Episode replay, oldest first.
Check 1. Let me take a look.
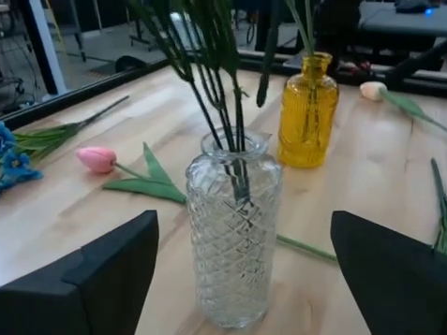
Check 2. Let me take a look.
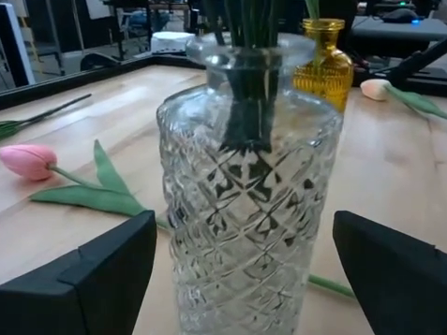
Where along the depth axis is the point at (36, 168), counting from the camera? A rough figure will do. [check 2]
26 centimetres

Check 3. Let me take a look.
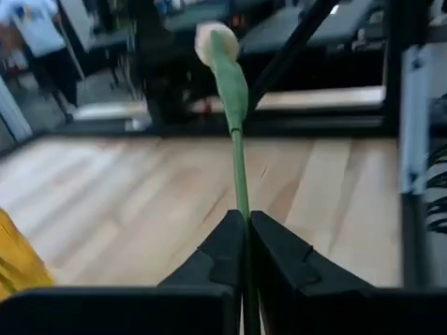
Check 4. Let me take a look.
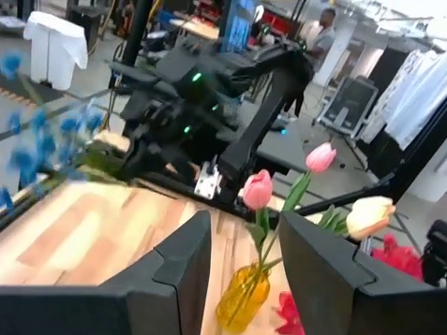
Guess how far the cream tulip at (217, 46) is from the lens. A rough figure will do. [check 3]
14 centimetres

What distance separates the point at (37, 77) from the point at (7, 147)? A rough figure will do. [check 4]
132 centimetres

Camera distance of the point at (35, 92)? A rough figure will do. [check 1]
302 centimetres

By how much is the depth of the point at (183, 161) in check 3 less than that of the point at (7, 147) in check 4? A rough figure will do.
167 centimetres

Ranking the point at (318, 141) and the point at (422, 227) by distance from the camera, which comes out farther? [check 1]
the point at (318, 141)

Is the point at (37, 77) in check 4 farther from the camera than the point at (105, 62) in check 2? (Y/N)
Y

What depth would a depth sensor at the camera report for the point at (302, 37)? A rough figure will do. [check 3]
36 centimetres

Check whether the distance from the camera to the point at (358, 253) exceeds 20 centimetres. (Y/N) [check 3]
Y

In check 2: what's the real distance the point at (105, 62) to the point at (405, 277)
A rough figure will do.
65 centimetres

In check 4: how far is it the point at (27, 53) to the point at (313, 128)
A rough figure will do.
379 centimetres

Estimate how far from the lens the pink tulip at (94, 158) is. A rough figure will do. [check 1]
36 centimetres

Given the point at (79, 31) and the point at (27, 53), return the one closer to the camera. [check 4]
the point at (79, 31)

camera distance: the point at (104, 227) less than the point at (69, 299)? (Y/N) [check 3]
N

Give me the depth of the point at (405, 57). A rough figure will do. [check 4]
380 centimetres

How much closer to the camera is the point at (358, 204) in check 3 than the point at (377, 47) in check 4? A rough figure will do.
420 centimetres

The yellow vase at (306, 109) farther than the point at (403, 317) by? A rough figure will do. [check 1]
27 centimetres

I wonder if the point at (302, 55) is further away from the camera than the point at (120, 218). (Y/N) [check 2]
N

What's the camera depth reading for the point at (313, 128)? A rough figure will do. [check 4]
427 centimetres

